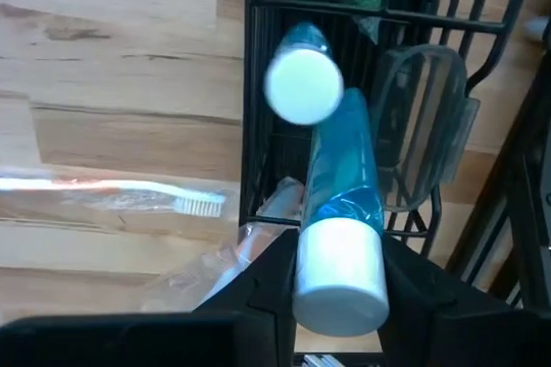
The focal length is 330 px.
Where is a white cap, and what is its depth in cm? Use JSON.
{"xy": [341, 309], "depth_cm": 7.7}
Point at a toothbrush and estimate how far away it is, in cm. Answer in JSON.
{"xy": [196, 203], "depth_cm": 22.5}
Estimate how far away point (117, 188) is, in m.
0.21
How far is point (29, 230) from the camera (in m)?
0.22
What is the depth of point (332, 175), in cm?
10.5
